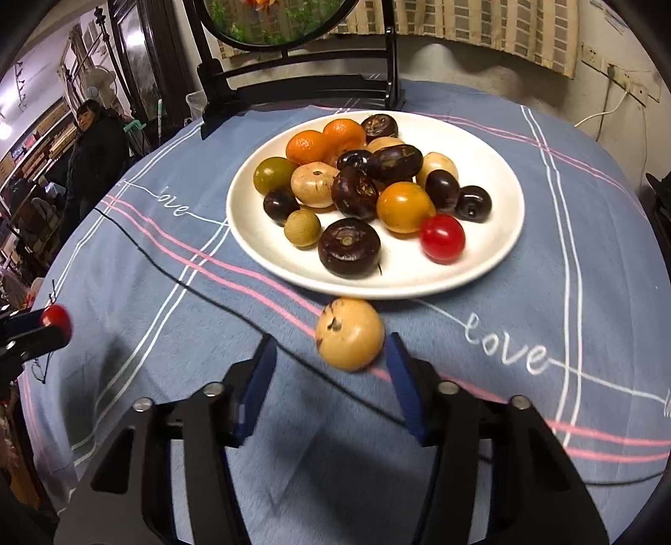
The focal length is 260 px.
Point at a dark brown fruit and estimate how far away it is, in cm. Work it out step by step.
Position in the image: (348, 247)
Opposite edges: (318, 246), (380, 246)
Apparent size = 380 − 318 = 62 px
Actual size ≈ 4.0 cm
Depth = focal length × actual size / apparent size = 260 × 4.0 / 62 = 16.8 cm
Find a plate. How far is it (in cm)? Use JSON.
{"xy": [409, 275], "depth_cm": 16.3}
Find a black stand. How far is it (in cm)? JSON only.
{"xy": [227, 103], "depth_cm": 40.3}
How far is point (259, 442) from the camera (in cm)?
12.5
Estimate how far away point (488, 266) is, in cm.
12.8
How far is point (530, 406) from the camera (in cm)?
5.7
